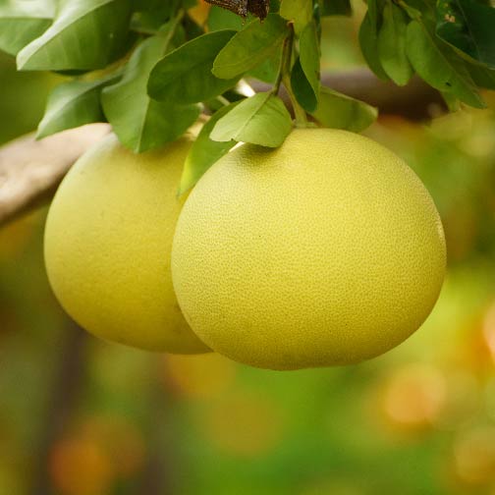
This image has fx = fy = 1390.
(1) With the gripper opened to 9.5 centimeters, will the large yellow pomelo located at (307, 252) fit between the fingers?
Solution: No.
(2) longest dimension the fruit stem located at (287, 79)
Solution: 6.3 centimeters.
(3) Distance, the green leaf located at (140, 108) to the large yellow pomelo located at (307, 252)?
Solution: 19.0 centimeters.
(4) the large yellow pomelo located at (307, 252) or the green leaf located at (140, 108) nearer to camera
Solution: The large yellow pomelo.
